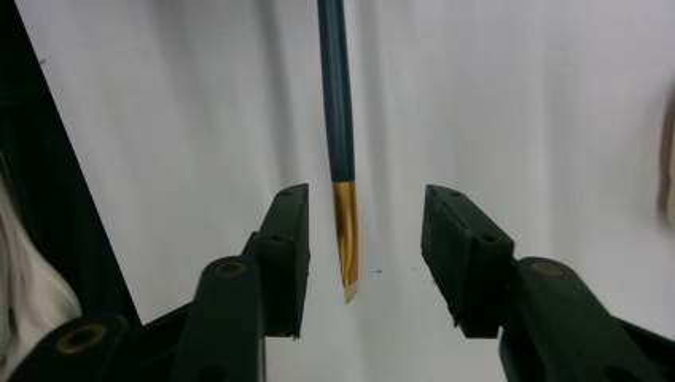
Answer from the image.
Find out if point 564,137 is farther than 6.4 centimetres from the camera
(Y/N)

Y

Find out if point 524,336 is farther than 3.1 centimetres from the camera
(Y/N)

Y

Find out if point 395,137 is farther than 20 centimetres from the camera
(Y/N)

N

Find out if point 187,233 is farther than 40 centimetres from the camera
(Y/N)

N

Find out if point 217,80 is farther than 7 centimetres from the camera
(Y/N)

Y

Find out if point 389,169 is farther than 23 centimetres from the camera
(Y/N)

N

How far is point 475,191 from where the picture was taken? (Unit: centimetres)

16.1 centimetres

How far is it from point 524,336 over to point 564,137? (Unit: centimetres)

12.6 centimetres

